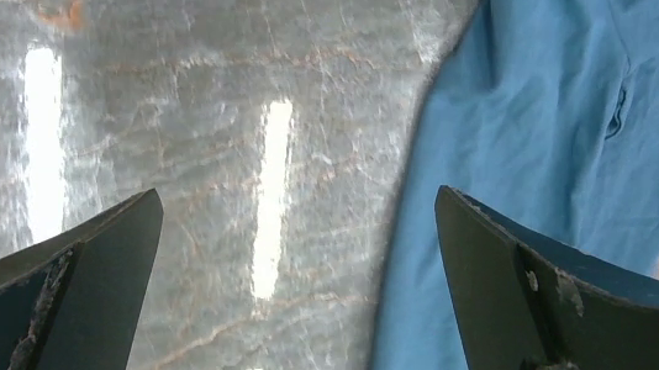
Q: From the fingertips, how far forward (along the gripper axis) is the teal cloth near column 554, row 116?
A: 10.7 centimetres
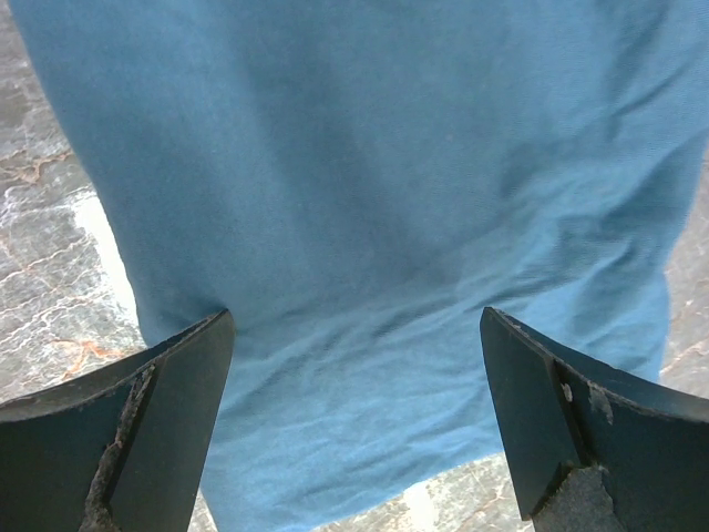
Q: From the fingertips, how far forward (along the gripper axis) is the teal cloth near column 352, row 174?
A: 6.5 centimetres
